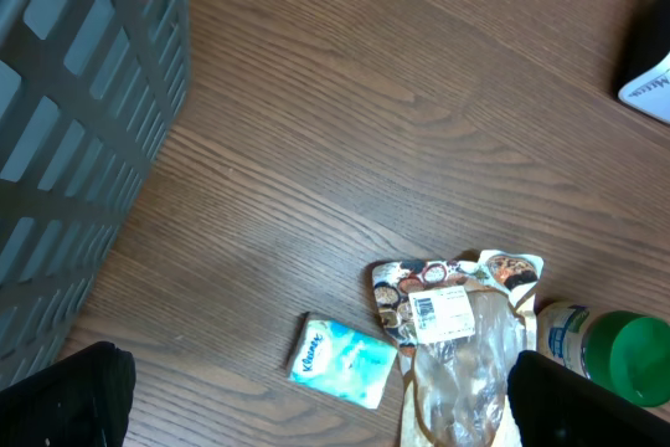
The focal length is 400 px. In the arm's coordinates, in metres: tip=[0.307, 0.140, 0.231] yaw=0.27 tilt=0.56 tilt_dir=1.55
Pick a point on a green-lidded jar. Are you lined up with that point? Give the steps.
Green-lidded jar: pixel (619, 347)
Going straight down, the gripper lands at: (262, 289)
Gap right in the image ≈ 0.252 m
Gap up in the image ≈ -0.038 m
Image right, in the arm's axes = (cos(yaw), sin(yaw)) = (cos(0.27), sin(0.27)) = (0.964, 0.267)
Image up, in the arm's axes = (-sin(yaw), cos(yaw)) = (-0.267, 0.964)
Move = gap right × image right + gap up × image up = 0.252 × (0.964, 0.267) + (-0.038) × (-0.267, 0.964) = (0.253, 0.031) m
Target = tip + move = (0.307, 0.140) + (0.253, 0.031) = (0.560, 0.171) m
Length of the move = √(0.253² + 0.031²) = 0.255 m
Lined up (within 0.02 m)? 0.255 ≥ 0.02, so no
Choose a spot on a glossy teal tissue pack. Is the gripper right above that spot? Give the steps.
Glossy teal tissue pack: pixel (341, 360)
Going straight down, the gripper lands at: (262, 289)
Gap right in the image ≈ 0.059 m
Gap up in the image ≈ -0.053 m
Image right, in the arm's axes = (cos(yaw), sin(yaw)) = (cos(0.27), sin(0.27)) = (0.964, 0.267)
Image up, in the arm's axes = (-sin(yaw), cos(yaw)) = (-0.267, 0.964)
Move = gap right × image right + gap up × image up = 0.059 × (0.964, 0.267) + (-0.053) × (-0.267, 0.964) = (0.071, -0.035) m
Target = tip + move = (0.307, 0.140) + (0.071, -0.035) = (0.378, 0.105) m
Length of the move = √(0.071² + (-0.035)²) = 0.079 m
Lined up (within 0.02 m)? 0.079 ≥ 0.02, so no
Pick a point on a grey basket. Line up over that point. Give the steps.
Grey basket: pixel (55, 76)
Going straight down, the gripper lands at: (262, 289)
Gap right in the image ≈ -0.077 m
Gap up in the image ≈ 0.082 m
Image right, in the arm's axes = (cos(yaw), sin(yaw)) = (cos(0.27), sin(0.27)) = (0.964, 0.267)
Image up, in the arm's axes = (-sin(yaw), cos(yaw)) = (-0.267, 0.964)
Move = gap right × image right + gap up × image up = -0.077 × (0.964, 0.267) + 0.082 × (-0.267, 0.964) = (-0.096, 0.058) m
Target = tip + move = (0.307, 0.140) + (-0.096, 0.058) = (0.211, 0.198) m
Length of the move = √((-0.096)² + 0.058²) = 0.112 m
Lined up already (within 0.02 m)? 0.112 ≥ 0.02, so no
